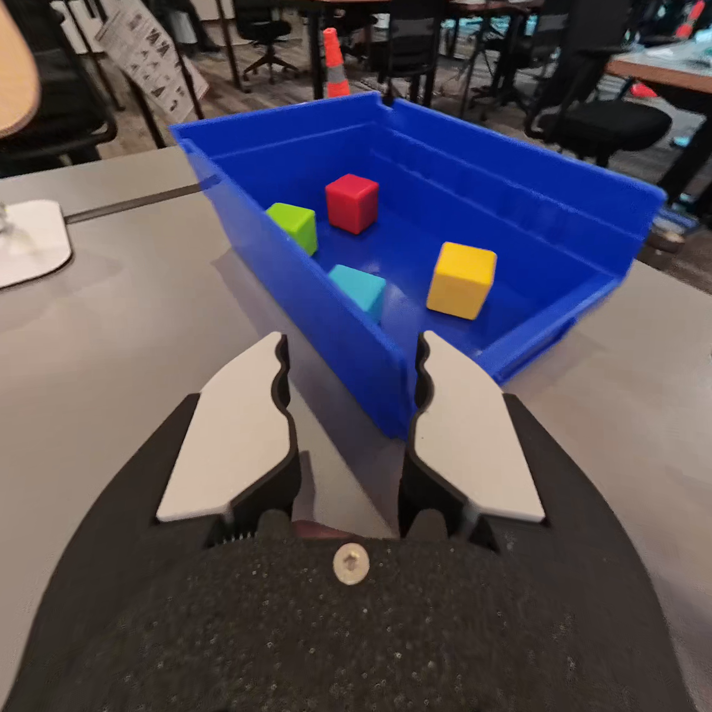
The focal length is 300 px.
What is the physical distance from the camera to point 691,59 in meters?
0.98

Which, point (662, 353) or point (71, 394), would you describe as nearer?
point (71, 394)

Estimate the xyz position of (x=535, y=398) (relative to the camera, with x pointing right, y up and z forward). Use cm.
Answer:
(12.6, -3.0, 21.0)

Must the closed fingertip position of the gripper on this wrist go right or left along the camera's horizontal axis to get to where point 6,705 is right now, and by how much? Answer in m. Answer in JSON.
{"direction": "left", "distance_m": 0.044}

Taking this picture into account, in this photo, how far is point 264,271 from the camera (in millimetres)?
236

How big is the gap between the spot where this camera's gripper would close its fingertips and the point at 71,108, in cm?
182.3

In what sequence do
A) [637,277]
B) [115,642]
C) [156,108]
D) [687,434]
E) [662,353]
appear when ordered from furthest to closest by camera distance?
1. [156,108]
2. [637,277]
3. [662,353]
4. [687,434]
5. [115,642]

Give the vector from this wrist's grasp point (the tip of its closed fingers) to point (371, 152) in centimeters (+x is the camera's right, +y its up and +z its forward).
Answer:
(1.9, 22.4, 20.0)

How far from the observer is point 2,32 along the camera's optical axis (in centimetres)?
19.7

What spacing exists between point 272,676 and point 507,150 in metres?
0.31

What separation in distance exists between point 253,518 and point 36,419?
0.22 metres

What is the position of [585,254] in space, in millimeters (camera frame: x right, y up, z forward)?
(169, 75, 220)

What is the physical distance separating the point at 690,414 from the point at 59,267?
53.8 centimetres

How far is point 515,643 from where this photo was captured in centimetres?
4.1

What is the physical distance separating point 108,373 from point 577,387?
33.9 centimetres

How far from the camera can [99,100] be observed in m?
1.23

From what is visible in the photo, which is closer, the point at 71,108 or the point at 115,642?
the point at 115,642

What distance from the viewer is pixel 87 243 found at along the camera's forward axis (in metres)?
0.32

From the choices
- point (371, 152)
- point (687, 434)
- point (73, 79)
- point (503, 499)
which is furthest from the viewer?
point (73, 79)

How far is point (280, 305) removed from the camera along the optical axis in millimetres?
259

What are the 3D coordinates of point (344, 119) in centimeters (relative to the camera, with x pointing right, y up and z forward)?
(-1.2, 24.6, 31.0)

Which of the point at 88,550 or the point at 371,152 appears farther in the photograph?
the point at 371,152

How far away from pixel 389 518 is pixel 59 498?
183 mm

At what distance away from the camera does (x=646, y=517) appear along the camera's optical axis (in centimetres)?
16.5

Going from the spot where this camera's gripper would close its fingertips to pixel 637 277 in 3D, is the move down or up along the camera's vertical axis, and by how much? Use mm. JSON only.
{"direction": "up", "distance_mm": 67}

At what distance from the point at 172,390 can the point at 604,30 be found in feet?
7.27

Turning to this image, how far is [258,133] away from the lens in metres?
0.27
